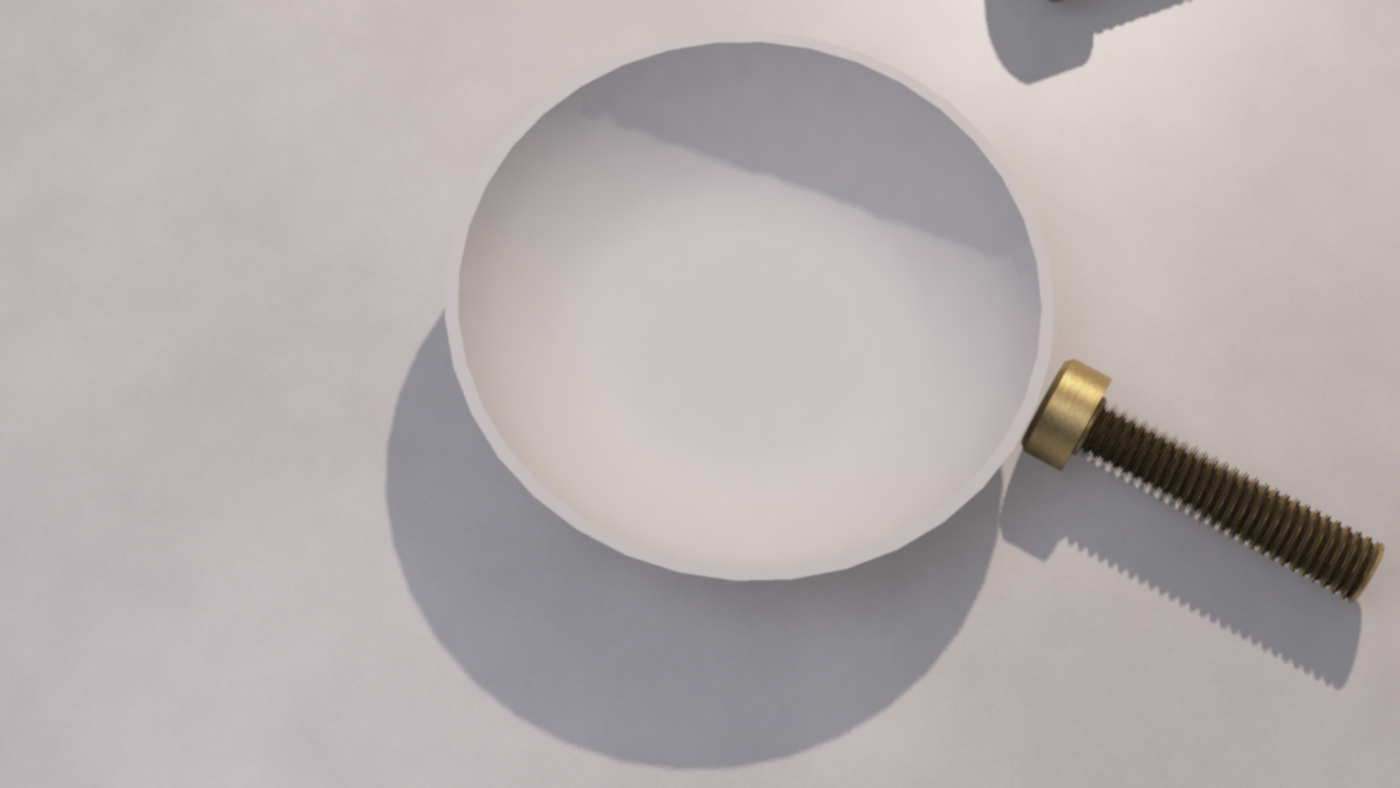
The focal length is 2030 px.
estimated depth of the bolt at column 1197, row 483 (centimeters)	46.4
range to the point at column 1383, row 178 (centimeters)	51.7
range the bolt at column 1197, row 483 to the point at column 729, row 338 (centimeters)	11.5
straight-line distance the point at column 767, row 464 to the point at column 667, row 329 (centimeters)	4.2
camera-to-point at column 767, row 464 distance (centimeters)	47.7
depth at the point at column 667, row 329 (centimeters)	49.1
